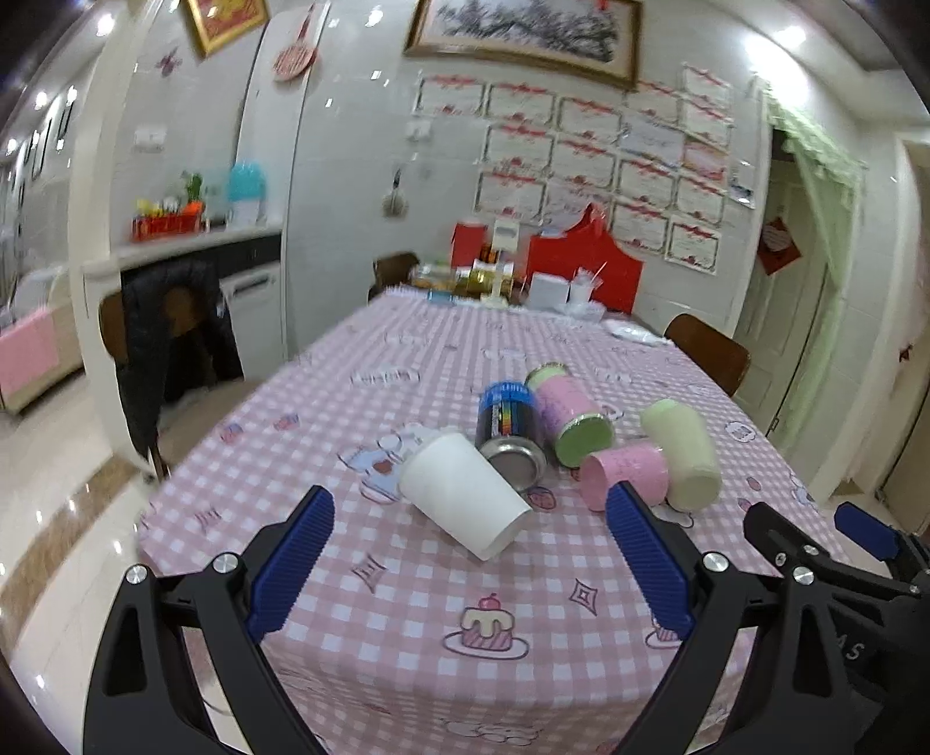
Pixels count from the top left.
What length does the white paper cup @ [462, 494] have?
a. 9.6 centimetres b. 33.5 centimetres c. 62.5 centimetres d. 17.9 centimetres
a
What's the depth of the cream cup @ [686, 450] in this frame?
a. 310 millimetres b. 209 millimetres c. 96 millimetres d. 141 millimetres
a
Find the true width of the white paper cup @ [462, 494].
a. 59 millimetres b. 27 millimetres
a
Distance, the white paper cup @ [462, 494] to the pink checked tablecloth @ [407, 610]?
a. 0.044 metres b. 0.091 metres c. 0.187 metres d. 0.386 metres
b
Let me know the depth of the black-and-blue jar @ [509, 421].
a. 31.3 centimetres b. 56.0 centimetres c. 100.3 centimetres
a
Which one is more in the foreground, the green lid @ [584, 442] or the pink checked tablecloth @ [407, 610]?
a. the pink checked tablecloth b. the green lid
a
